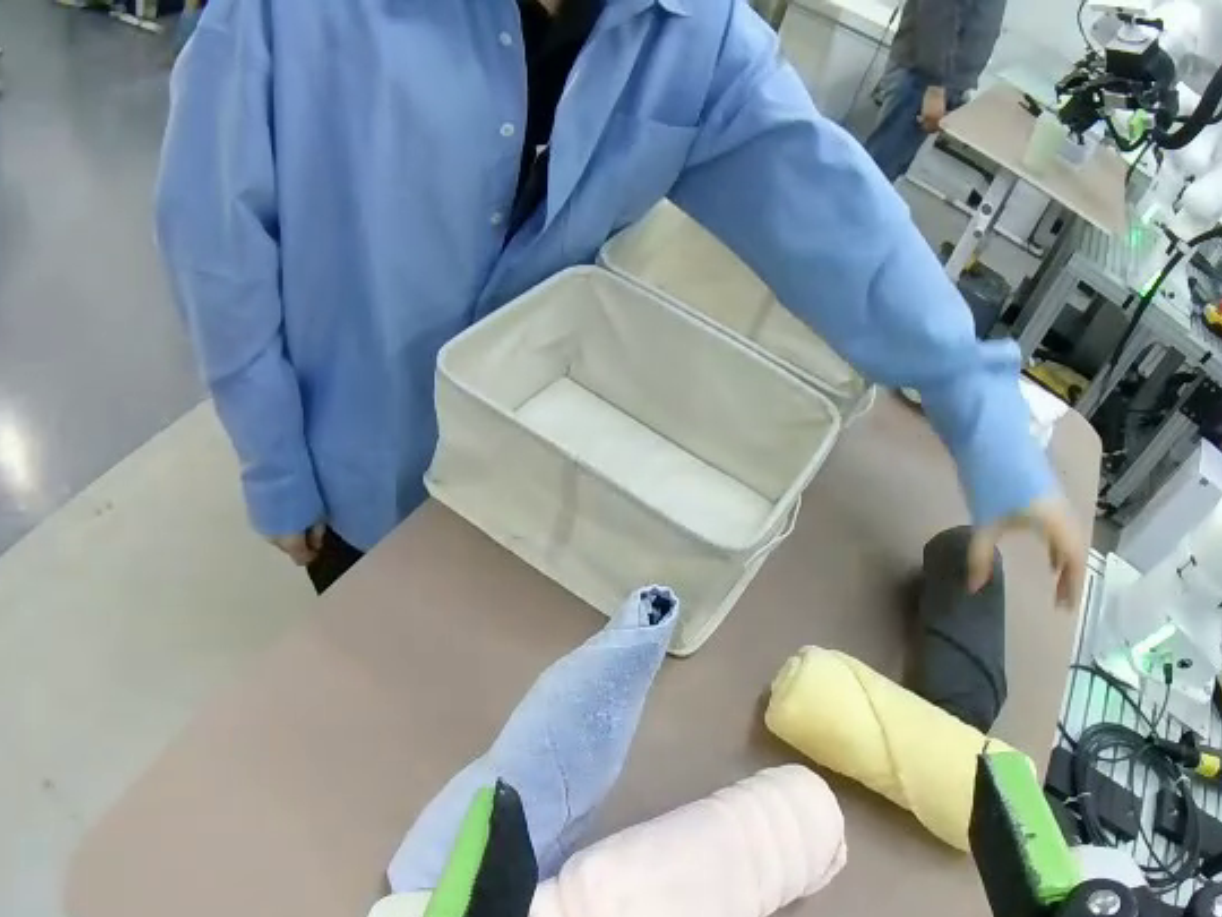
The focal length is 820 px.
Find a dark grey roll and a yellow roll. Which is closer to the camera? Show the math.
Dark grey roll: pixel (956, 669), depth ~ 64.6 cm
Yellow roll: pixel (852, 718), depth ~ 58.4 cm
Compare the depths: 58.4 < 64.6
Answer: yellow roll
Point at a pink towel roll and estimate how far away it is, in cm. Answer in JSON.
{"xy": [670, 888], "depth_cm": 46.5}
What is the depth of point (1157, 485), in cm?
240.7
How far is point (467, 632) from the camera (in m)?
0.612
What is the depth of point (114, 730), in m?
1.250
